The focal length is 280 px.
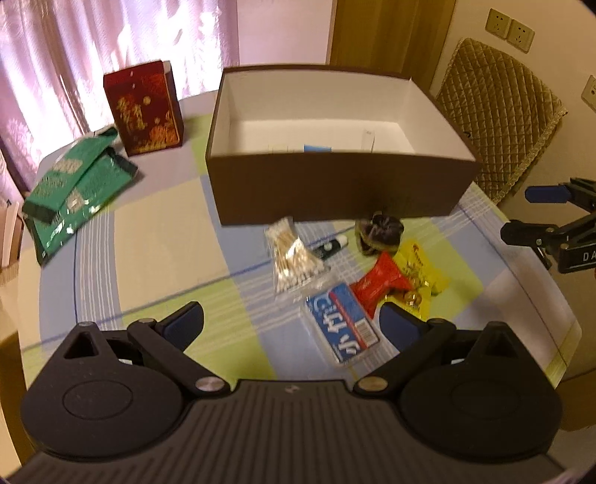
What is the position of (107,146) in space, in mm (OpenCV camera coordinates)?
(-325, -160, 394)

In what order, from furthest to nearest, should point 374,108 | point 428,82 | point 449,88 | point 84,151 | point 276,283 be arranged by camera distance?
point 428,82 > point 449,88 > point 374,108 > point 84,151 > point 276,283

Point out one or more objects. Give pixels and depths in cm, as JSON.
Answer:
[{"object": "yellow snack pack", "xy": [421, 277], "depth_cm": 30.1}, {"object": "red packet", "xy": [382, 285], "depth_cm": 27.8}, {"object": "dark scrunchie", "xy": [379, 232], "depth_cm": 31.5}, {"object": "small dark tube", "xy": [330, 248], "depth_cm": 33.0}, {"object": "dark red gift box", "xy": [143, 112], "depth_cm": 36.0}, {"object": "cotton swab bag", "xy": [292, 257], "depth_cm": 30.9}]

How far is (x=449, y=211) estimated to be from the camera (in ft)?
1.218

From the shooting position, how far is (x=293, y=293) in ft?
1.009

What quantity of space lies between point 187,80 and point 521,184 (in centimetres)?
157.7

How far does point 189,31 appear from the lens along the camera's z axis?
39.47 inches

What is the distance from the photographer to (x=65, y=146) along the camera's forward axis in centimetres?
44.5

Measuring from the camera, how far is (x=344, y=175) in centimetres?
29.3

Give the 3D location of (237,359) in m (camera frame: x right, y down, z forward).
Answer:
(-0.056, 0.126, 0.263)

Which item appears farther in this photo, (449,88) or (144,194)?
(449,88)

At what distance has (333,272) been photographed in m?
0.305

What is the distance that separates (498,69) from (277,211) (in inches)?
32.43

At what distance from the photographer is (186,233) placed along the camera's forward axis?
345 mm

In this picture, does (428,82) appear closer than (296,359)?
No

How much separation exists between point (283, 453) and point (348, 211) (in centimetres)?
32.8

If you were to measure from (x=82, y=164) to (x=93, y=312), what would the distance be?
0.850 ft

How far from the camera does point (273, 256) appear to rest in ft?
1.035
